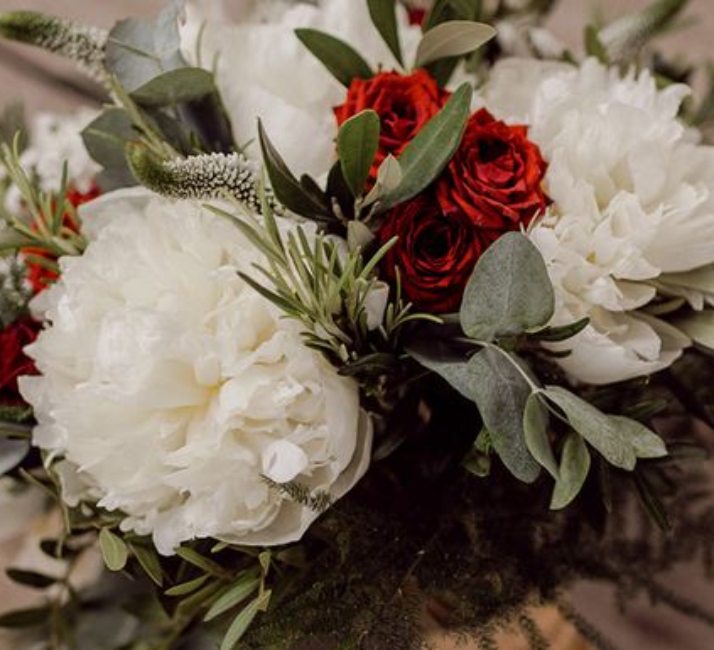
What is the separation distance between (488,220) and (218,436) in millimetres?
148

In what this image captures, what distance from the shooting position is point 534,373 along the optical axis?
55cm

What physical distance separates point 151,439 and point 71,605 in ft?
0.91

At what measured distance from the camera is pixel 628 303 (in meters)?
0.53

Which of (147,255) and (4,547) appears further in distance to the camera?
(4,547)

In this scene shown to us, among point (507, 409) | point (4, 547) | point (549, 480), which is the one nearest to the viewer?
point (507, 409)

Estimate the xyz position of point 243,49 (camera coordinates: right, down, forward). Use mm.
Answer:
(-54, -132, 580)

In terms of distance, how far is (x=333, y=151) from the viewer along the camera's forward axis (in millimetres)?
556

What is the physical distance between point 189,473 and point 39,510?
0.86 ft

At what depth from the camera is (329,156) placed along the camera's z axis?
56 centimetres

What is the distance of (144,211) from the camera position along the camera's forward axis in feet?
1.79

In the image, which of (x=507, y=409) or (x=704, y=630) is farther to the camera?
(x=704, y=630)

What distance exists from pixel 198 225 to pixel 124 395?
0.08 metres

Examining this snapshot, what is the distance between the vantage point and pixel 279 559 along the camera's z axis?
0.59m

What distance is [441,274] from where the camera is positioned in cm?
52

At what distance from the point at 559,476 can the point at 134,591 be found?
0.35 meters

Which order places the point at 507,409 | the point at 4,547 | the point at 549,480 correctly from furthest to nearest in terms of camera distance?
the point at 4,547 > the point at 549,480 > the point at 507,409

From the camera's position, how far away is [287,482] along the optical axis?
19.8 inches

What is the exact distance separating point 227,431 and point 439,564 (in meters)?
0.16

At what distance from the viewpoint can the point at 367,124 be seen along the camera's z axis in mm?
503

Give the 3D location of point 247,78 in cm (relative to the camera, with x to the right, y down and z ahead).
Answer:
(-5, -12, 58)

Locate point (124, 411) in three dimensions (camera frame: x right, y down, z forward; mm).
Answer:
(-97, 36, 500)

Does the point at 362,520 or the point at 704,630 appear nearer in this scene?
the point at 362,520
